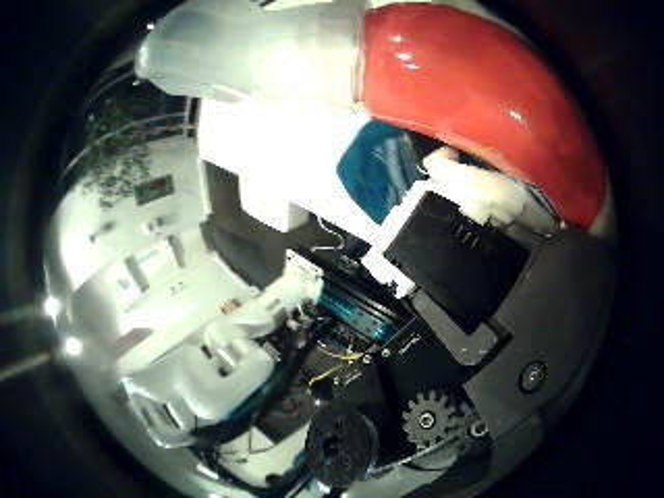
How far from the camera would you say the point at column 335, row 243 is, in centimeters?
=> 131.0 cm
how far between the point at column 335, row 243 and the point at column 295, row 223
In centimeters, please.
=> 39.2 cm
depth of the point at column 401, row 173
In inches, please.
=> 7.5 in
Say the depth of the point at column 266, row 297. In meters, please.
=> 0.392 m
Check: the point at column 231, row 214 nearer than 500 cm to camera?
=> yes
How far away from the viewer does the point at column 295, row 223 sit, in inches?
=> 42.7 in
